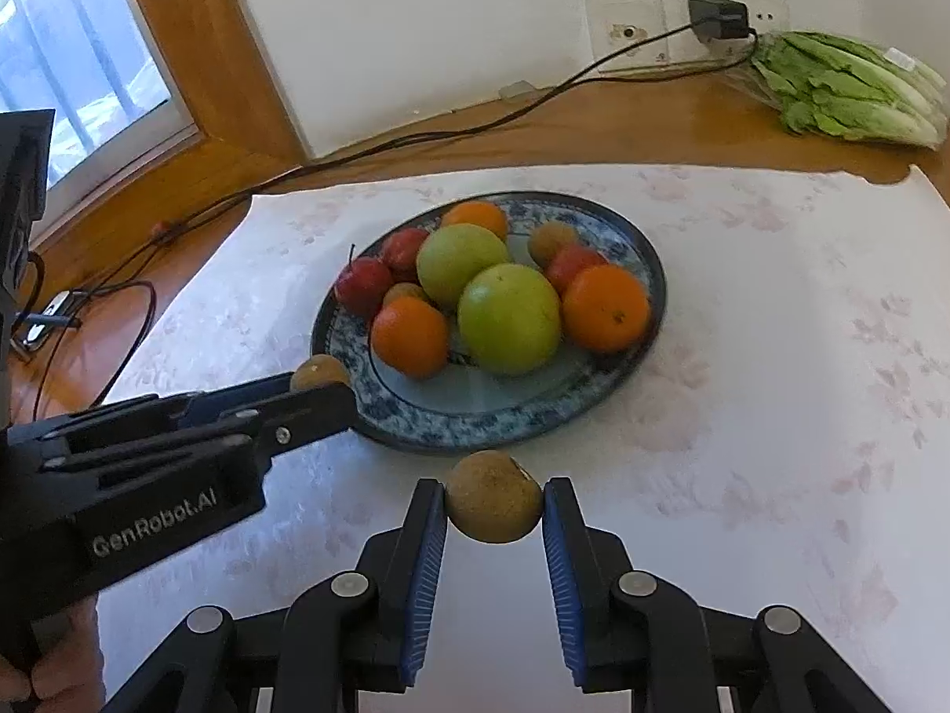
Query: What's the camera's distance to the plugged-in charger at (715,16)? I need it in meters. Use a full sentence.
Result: Looking through the camera, the plugged-in charger at (715,16) is about 0.348 m away.
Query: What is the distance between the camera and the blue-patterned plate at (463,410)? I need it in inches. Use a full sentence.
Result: Along the camera's viewing axis, the blue-patterned plate at (463,410) is 8.1 in out.
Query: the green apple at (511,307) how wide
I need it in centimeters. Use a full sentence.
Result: Side to side, the width of the green apple at (511,307) is about 4.1 cm.
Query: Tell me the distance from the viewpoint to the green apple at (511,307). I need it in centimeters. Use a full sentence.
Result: The distance from the camera to the green apple at (511,307) is 18.7 cm.
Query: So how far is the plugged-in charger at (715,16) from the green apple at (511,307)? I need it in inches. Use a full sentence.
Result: The 3D distance between the plugged-in charger at (715,16) and the green apple at (511,307) comes to 16.5 in.
